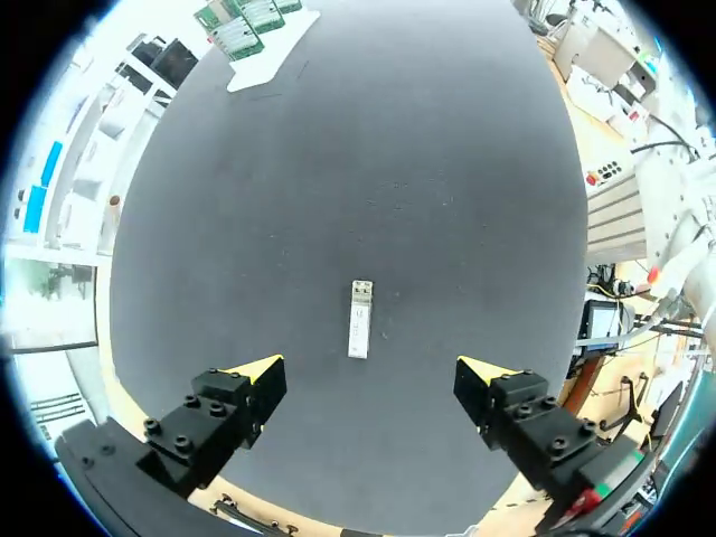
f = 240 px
Query: i need the depth for the surface at [300, 104]
Result: Approximately 195 mm
Query: i need the depth for the module at pixel [358, 319]
Result: Approximately 165 mm
Query: i need the depth for the surface at [347, 411]
Result: Approximately 164 mm
Query: i need the depth for the surface at [213, 134]
Result: Approximately 209 mm
Query: i need the depth for the surface at [305, 178]
Result: Approximately 185 mm
Query: i need the depth for the surface at [470, 312]
Result: Approximately 161 mm
